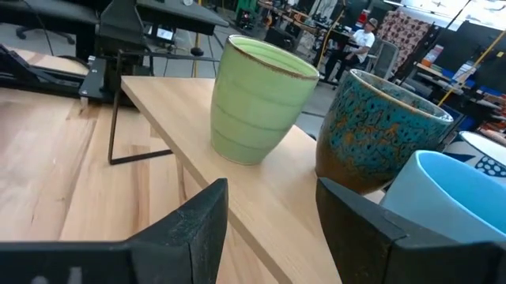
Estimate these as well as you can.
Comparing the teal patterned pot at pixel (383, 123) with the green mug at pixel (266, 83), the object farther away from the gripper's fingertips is the teal patterned pot.
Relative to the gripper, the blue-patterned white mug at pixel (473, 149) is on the right.
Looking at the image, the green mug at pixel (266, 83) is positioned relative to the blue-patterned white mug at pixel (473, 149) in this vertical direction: up.
